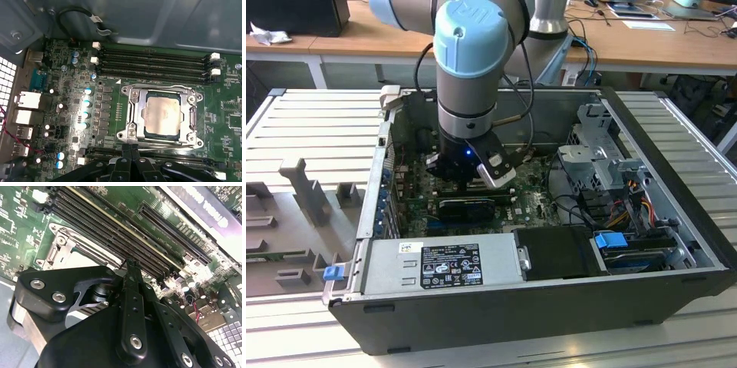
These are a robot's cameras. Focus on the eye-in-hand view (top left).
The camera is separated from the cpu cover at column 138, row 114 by 18cm.
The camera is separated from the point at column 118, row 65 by 19cm.
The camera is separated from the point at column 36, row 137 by 17cm.
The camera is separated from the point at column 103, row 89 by 18cm.
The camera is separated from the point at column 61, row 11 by 15cm.
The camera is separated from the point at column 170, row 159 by 17cm.
